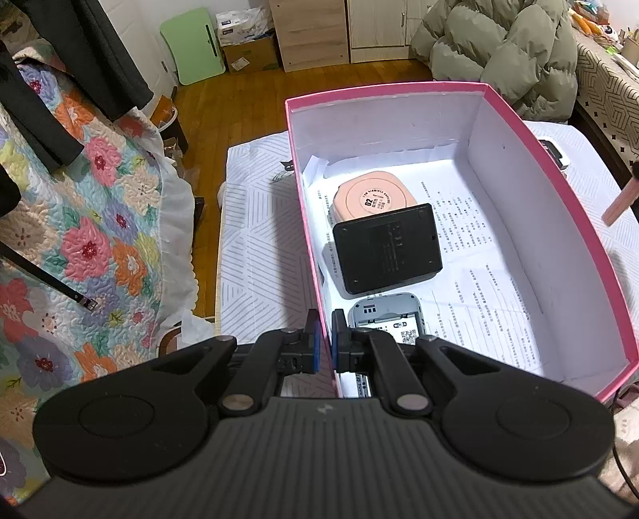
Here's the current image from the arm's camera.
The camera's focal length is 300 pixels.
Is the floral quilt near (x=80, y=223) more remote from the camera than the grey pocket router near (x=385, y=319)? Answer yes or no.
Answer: yes
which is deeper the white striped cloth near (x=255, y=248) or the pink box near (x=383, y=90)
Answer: the white striped cloth
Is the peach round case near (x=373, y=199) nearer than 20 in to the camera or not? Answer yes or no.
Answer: yes
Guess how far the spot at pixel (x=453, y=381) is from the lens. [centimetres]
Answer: 6.2 cm
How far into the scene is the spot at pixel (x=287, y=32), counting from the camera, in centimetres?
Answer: 149.3 cm
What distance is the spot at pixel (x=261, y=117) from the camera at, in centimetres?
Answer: 153.4 cm
